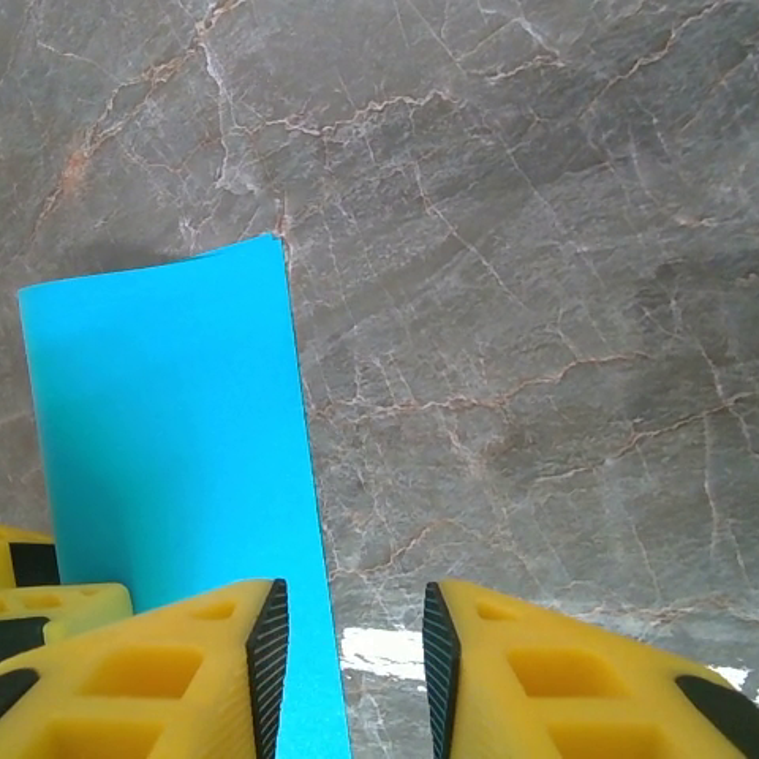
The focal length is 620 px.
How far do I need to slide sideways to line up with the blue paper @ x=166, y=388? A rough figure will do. 5 cm to the left
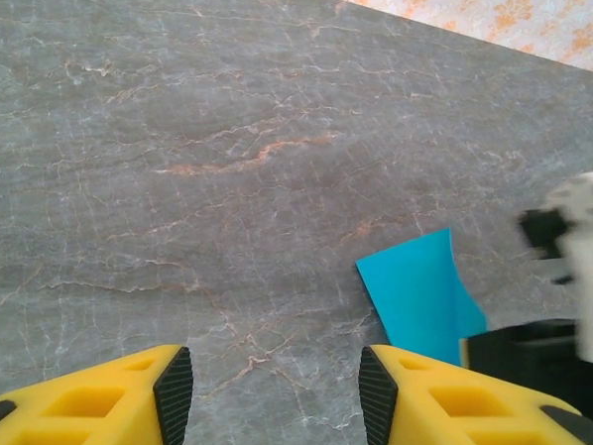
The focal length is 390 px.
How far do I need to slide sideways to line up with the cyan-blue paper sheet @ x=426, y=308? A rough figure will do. 13 cm to the right
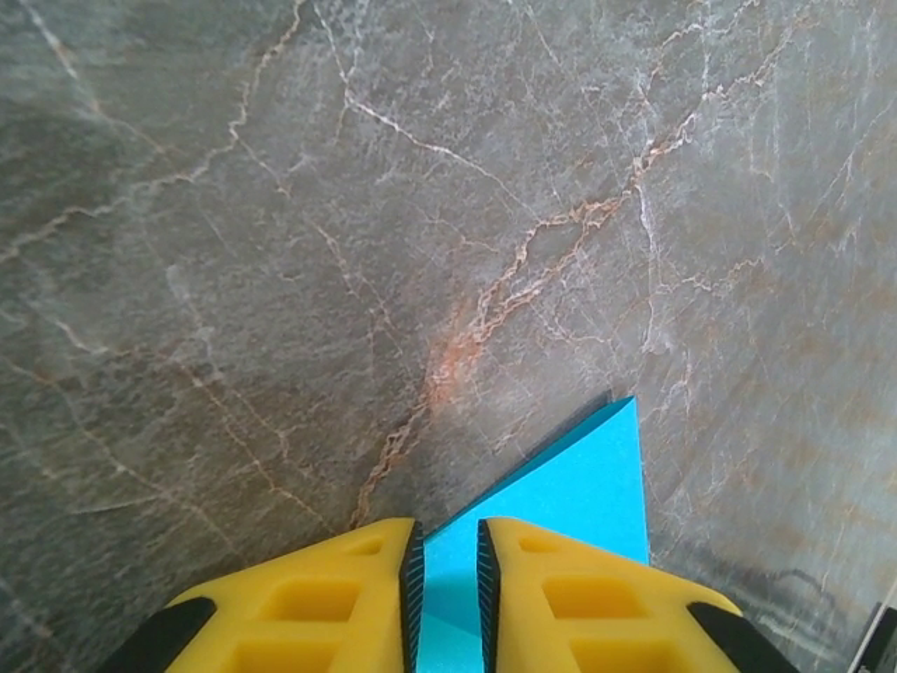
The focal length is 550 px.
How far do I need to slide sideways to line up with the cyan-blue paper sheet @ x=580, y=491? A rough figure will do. 3 cm to the right
